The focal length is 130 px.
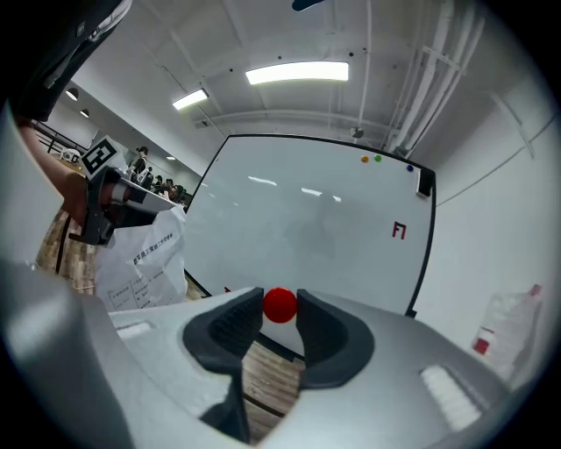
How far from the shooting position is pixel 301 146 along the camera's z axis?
1.932 ft

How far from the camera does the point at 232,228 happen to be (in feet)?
1.925

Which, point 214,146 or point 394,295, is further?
point 214,146

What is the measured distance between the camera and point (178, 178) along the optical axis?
13.514ft

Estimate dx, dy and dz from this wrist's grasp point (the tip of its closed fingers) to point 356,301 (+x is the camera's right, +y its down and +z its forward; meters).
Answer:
(0.254, 0.200, 0.260)

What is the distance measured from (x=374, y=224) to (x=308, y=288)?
1.060 feet

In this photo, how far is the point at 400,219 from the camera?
38.3 centimetres

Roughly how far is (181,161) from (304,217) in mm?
5098

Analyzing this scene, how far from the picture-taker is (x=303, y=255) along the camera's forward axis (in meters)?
0.456

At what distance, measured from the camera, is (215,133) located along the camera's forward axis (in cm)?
368.2

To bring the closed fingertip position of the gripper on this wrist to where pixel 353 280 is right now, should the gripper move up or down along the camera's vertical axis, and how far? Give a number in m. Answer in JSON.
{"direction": "down", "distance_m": 0.133}

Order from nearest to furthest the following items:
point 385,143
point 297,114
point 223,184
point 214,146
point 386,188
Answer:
point 386,188
point 223,184
point 385,143
point 297,114
point 214,146

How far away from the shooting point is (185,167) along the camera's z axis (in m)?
4.075

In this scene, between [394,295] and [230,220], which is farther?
[230,220]

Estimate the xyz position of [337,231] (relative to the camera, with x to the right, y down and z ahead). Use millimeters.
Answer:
(199, 24, 445)

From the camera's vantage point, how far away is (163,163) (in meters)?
3.454

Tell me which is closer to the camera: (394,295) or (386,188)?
(394,295)

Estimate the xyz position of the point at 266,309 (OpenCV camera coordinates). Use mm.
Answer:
(-12, 68, 95)

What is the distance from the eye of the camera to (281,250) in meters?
0.487

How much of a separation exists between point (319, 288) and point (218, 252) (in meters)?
0.462

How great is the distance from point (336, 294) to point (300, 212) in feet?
1.043

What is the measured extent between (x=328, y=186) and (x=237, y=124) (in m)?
3.831

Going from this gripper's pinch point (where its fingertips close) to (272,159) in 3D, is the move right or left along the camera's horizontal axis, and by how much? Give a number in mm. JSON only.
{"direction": "left", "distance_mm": 38}

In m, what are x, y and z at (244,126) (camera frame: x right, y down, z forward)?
(-1.001, -2.631, 3.038)

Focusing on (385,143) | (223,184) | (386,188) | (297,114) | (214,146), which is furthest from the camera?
(214,146)

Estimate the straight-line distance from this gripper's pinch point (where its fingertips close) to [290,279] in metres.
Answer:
0.376

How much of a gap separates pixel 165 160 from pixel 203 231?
509.5 cm
